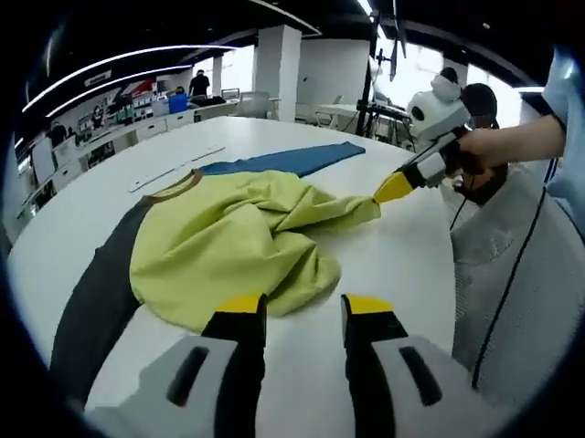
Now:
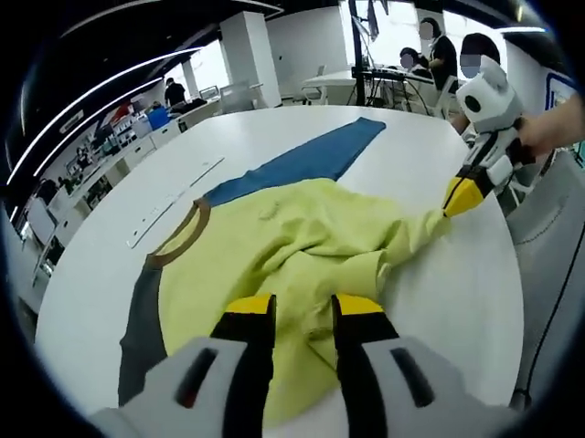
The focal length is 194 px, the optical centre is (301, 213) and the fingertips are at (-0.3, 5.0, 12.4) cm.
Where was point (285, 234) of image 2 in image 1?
[246, 195]
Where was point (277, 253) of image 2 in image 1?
[236, 204]
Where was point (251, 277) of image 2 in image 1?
[213, 215]
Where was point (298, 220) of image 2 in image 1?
[259, 189]
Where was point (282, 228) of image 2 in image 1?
[246, 192]
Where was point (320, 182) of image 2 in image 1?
[287, 174]
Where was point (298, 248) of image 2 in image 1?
[250, 202]
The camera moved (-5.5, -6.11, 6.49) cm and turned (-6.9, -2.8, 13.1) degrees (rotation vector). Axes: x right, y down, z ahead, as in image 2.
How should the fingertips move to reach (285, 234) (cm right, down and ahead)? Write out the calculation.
In image 1: (246, 195)
Lens distortion: small
Without the rotation = (246, 195) rotated by (6.9, 2.8, -13.1) degrees = (250, 184)
Parallax in y = 184 - 234 = -50 px
Pixels from centre = 184 - 213 = -29 px
Depth = (focal length * move down - pixels from centre * move ahead) / parallax = (194 * (-6.11) - (-29) * 6.49) / (-50) = (-1185.34 - (-188.21)) / (-50) = -997.13 / (-50) = 19.9 cm
Right of the camera = (x - centre x) * depth / focal length = (285 - 301) * 19.9 / 194 = -1.6 cm
Down from the camera = (y - centre y) * depth / focal length = (234 - 213) * 19.9 / 194 = 2.2 cm
Offset = (right, down, depth) - fingertips = (-1.6, 2.2, 19.9) - (-0.3, 5.0, 12.4) = (-1.3, -2.8, 7.5) cm
Between the fingers? no
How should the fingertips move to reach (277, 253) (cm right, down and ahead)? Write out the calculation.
In image 1: (236, 204)
Lens distortion: small
Without the rotation = (236, 204) rotated by (6.9, 2.8, -13.1) degrees = (243, 195)
Parallax in y = 195 - 253 = -58 px
Pixels from centre = 195 - 213 = -18 px
Depth = (focal length * move down - pixels from centre * move ahead) / parallax = (194 * (-6.11) - (-18) * 6.49) / (-58) = (-1185.34 - (-116.82)) / (-58) = -1068.52 / (-58) = 18.4 cm
Right of the camera = (x - centre x) * depth / focal length = (277 - 301) * 18.4 / 194 = -2.3 cm
Down from the camera = (y - centre y) * depth / focal length = (253 - 213) * 18.4 / 194 = 3.8 cm
Offset = (right, down, depth) - fingertips = (-2.3, 3.8, 18.4) - (-0.3, 5.0, 12.4) = (-2.0, -1.2, 6.0) cm
Between the fingers? no
